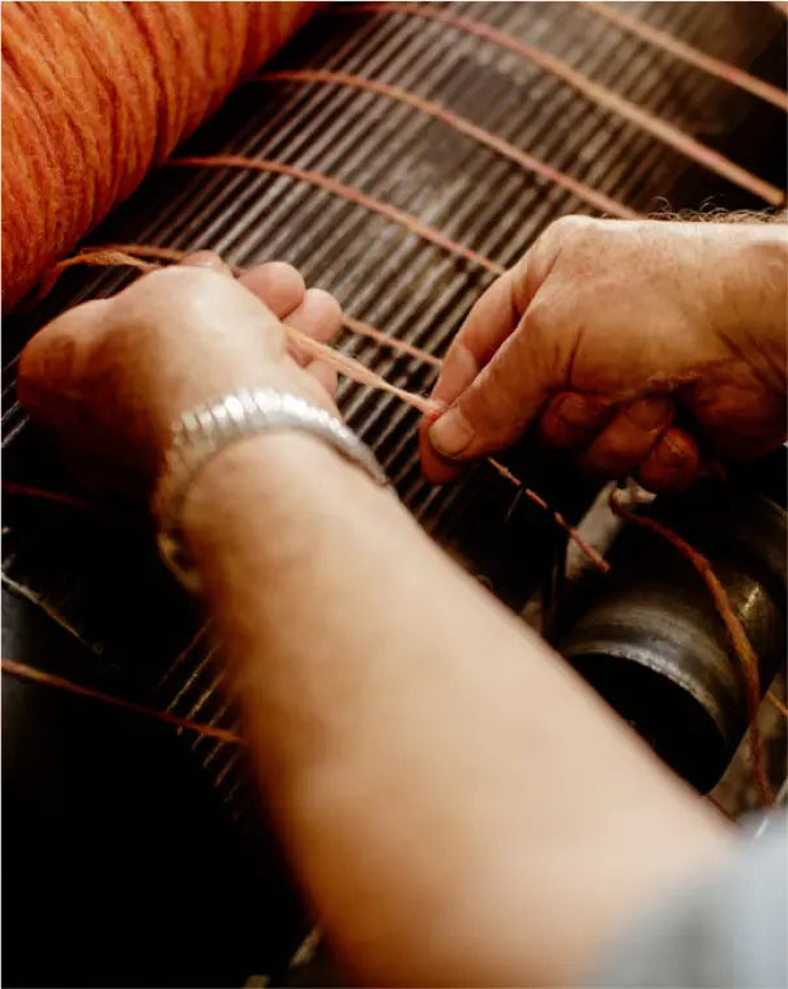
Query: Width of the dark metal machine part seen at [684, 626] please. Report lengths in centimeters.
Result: 7.1 cm
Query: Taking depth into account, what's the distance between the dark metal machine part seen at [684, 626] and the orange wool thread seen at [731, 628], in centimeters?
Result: 1.5 cm
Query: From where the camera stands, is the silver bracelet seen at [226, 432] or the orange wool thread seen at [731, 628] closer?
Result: the silver bracelet
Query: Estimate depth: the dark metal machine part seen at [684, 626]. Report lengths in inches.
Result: 18.9 in
